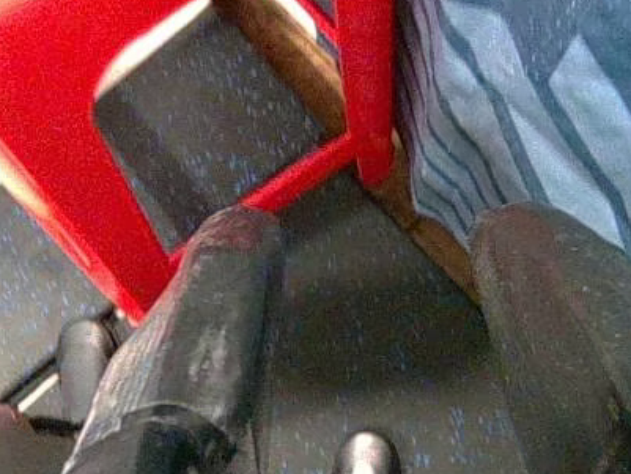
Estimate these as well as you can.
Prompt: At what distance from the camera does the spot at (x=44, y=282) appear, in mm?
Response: That's 671 mm.

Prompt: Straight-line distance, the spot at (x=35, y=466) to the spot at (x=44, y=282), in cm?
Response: I get 27.8 cm.

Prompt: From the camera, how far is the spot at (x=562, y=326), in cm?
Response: About 6.9 cm.

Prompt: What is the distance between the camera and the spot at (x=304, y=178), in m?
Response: It's roughly 0.608 m from the lens.

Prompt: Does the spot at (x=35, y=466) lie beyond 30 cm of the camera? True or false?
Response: True

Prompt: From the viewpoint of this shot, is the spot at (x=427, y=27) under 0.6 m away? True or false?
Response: True

